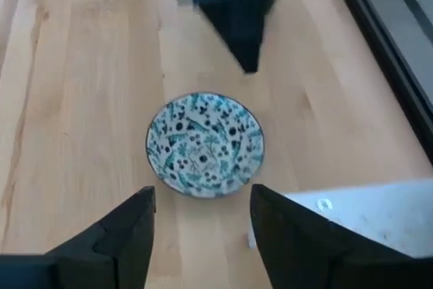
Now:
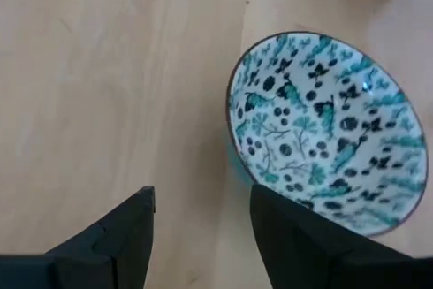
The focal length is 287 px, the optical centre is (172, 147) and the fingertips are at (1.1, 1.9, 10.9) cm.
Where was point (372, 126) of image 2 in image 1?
[241, 129]
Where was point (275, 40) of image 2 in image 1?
[166, 108]
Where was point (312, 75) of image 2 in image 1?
[201, 112]
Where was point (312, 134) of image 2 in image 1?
[217, 144]
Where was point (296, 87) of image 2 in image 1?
[196, 121]
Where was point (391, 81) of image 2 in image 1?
[237, 104]
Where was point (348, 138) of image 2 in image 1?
[235, 139]
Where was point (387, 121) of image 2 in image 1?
[245, 125]
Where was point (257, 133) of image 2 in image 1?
[183, 155]
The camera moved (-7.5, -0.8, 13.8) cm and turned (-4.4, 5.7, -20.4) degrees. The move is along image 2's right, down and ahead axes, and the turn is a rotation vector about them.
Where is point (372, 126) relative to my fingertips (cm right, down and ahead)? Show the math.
Same point in image 1: (241, 129)
Lens distortion: small
Corrected for the turn = (241, 129) rotated by (4.4, -5.7, 20.4) degrees = (218, 128)
Shift in x = 218 − 372 = -154 px
Pixels from centre = 218 − 172 = 46 px
Depth = (focal length × move right − pixels from centre × move ahead) ÷ shift = (287 × (-7.5) − 46 × 13.8) ÷ (-154) = (-2152.5 − 634.8) ÷ (-154) = -2787.3 ÷ (-154) = 18.1 cm
Right of the camera ≈ 12.8 cm
Down from the camera ≈ -1.3 cm
From the fingertips = (right, down, depth) − fingertips = (12.8, -1.3, 18.1) − (1.1, 1.9, 10.9) = (11.7, -3.2, 7.2) cm
Between the fingers? no
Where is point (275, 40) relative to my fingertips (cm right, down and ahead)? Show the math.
Same point in image 1: (166, 108)
Lens distortion: small
Corrected for the turn = (166, 108) rotated by (4.4, -5.7, 20.4) degrees = (156, 81)
Shift in x = 156 − 275 = -119 px
Pixels from centre = 156 − 172 = -16 px
Depth = (focal length × move right − pixels from centre × move ahead) ÷ shift = (287 × (-7.5) − (-16) × 13.8) ÷ (-119) = (-2152.5 − (-220.8)) ÷ (-119) = -1931.7 ÷ (-119) = 16.2 cm
Right of the camera = (x − centre x) × depth ÷ focal length = (275 − 172) × 16.2 ÷ 287 = 5.8 cm
Down from the camera = (y − centre y) × depth ÷ focal length = (40 − 147) × 16.2 ÷ 287 = -6.0 cm
From the fingertips = (right, down, depth) − fingertips = (5.8, -6.0, 16.2) − (1.1, 1.9, 10.9) = (4.7, -7.9, 5.3) cm
Between the fingers? no
